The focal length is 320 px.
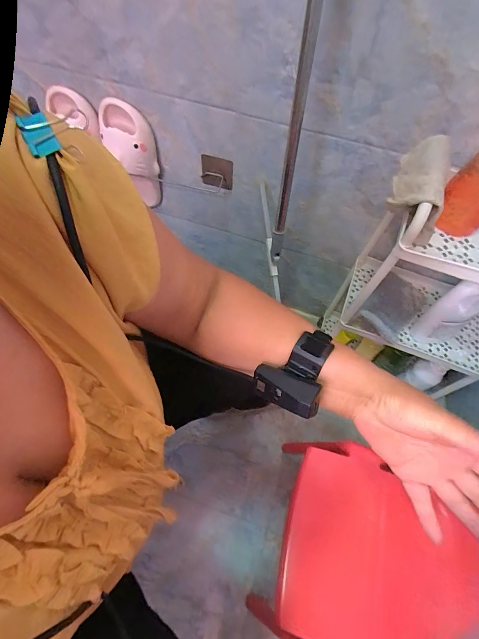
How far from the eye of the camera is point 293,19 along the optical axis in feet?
1.467

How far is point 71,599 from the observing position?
22.4 cm

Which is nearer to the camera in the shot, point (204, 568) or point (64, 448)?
point (64, 448)

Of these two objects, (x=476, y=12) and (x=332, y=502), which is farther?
(x=332, y=502)

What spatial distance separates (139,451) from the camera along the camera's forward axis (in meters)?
0.279

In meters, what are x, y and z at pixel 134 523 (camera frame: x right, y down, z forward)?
(-0.090, 0.176, 0.272)

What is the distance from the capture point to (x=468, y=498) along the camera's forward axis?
291 millimetres

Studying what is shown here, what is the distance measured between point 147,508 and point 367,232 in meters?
0.657

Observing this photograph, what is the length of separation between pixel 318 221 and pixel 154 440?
1.955 feet

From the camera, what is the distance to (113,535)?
0.824 feet

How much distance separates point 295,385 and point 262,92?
51.4cm

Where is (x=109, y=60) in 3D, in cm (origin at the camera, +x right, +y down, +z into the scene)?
(-25.2, -49.9, 61.2)

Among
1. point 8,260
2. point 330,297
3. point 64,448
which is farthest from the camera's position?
point 330,297

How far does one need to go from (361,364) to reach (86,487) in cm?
26.2

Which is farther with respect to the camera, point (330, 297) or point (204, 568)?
point (330, 297)

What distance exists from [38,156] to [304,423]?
817 millimetres

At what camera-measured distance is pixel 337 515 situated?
0.548 metres

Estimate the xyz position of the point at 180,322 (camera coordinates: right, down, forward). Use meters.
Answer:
(-0.069, 0.003, 0.372)

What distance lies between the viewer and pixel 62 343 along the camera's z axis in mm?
207

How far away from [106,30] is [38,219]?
0.646 meters

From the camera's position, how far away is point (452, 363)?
65.1 centimetres

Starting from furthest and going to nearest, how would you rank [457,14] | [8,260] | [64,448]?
1. [457,14]
2. [64,448]
3. [8,260]

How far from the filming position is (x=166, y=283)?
1.105 ft
